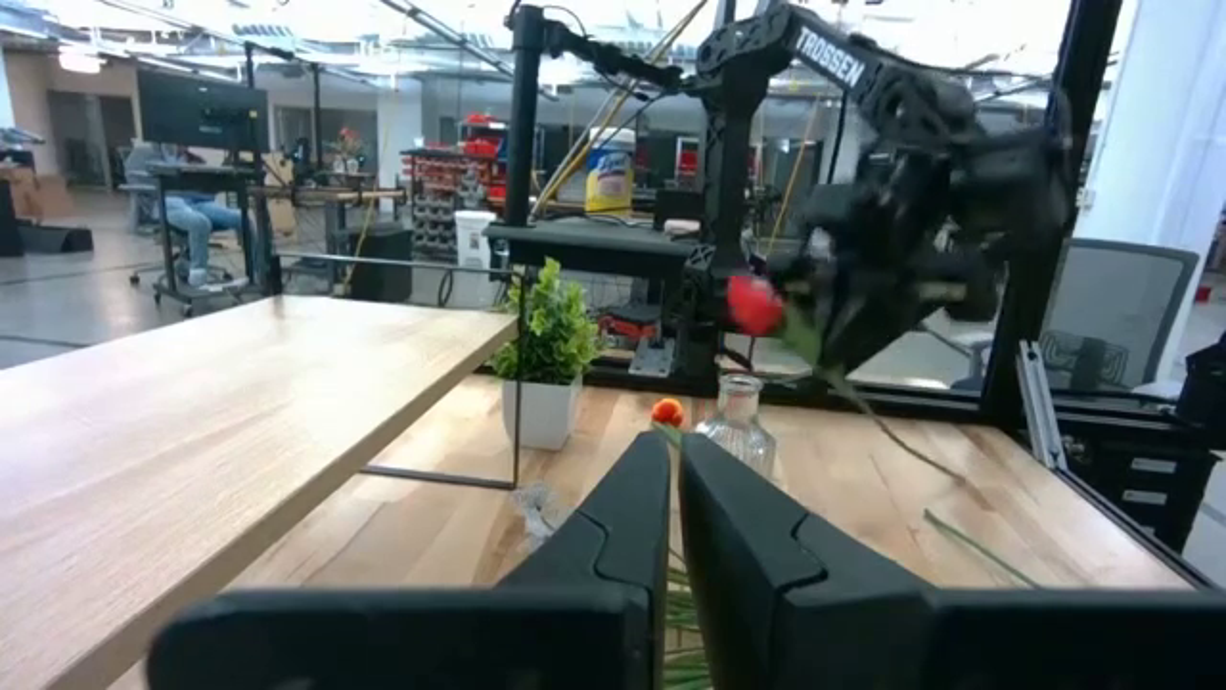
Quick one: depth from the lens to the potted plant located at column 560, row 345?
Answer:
approximately 59 centimeters
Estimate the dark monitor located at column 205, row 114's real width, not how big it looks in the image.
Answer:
approximately 36 centimeters
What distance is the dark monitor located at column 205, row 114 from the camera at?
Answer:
approximately 335 centimeters
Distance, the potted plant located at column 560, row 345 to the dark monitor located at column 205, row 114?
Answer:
approximately 376 centimeters
